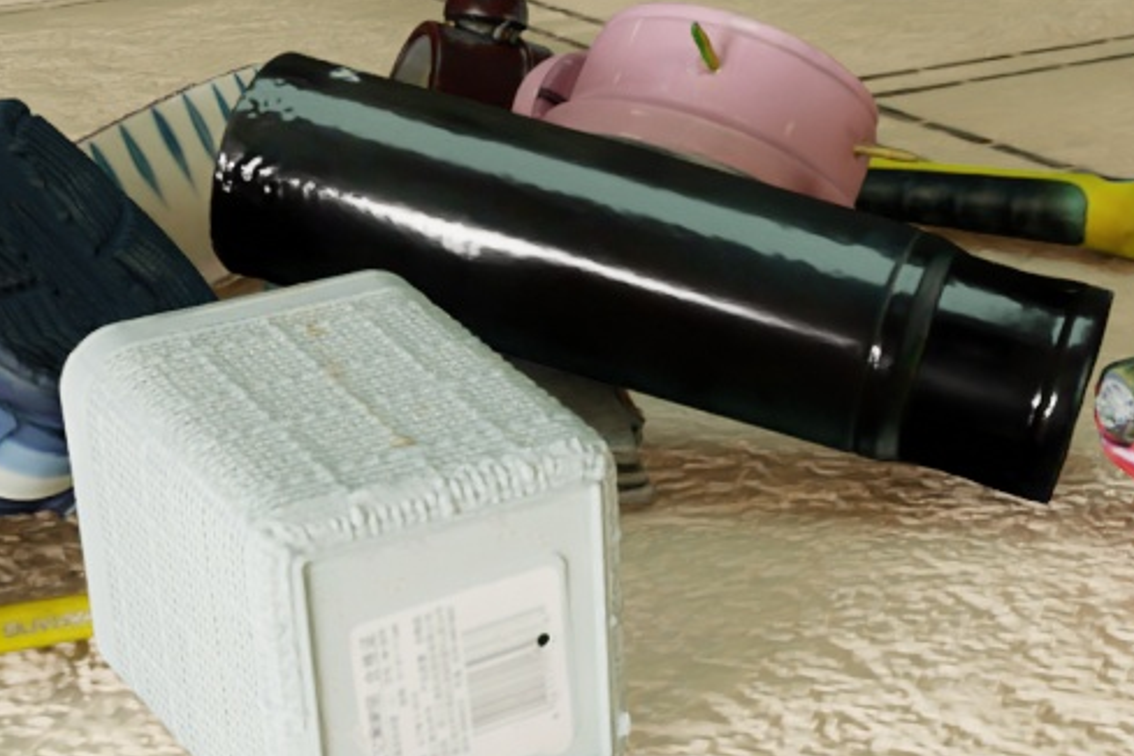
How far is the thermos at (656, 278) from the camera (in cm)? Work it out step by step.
Edge pixels: (218, 153), (1083, 398)
Actual span across the line of sight ≈ 25.4 cm
Span in the image = √((1083 − 218)² + (398 − 153)²) = 899 px
Focal length ≈ 2130 px
Depth = focal length × actual span ÷ span in the image = 2130 × 25.4 ÷ 899 = 60.2 cm
